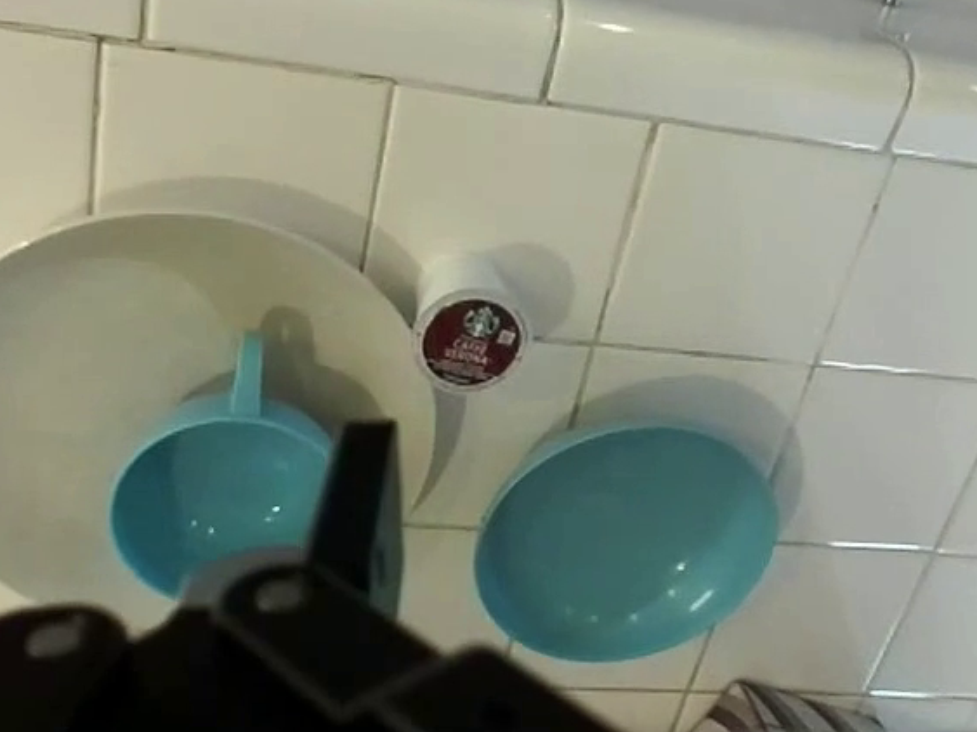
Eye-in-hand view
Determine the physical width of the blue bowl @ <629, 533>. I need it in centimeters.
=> My estimate is 14.0 cm.
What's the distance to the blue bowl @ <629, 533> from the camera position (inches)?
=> I'd say 24.7 in.
